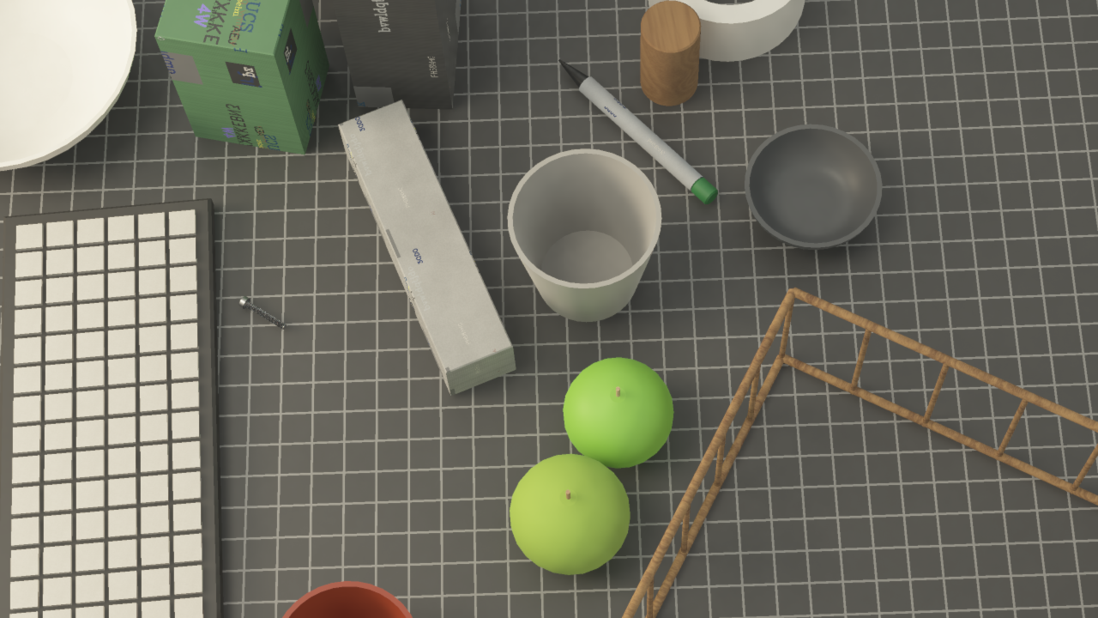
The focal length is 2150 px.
Query: Give the 3D distance separating the cup at x=585, y=231 and the cylinder at x=670, y=52.
a: 0.07 m
b: 0.12 m
Result: b: 0.12 m
Query: distance camera the cup at x=585, y=231
a: 4.11 m
b: 2.34 m
c: 0.76 m
d: 1.33 m
Result: d: 1.33 m
Query: What distance is the bowl at x=813, y=186 from the camera at?
a: 2.58 m
b: 1.34 m
Result: b: 1.34 m
Query: I'd like the distance from the camera to the spot at pixel x=767, y=451.
a: 1.27 m
b: 0.68 m
Result: a: 1.27 m
Query: What is the true 3D distance from the spot at pixel x=636, y=57 to the bowl at x=813, y=186?
a: 0.14 m
b: 0.08 m
Result: a: 0.14 m
Query: Say the depth of the cylinder at x=670, y=52.
a: 4.87 m
b: 9.41 m
c: 2.52 m
d: 1.30 m
Result: d: 1.30 m
Query: What's the depth of the spot at pixel x=694, y=262 in this frame?
a: 0.93 m
b: 1.88 m
c: 1.32 m
d: 2.67 m
Result: c: 1.32 m
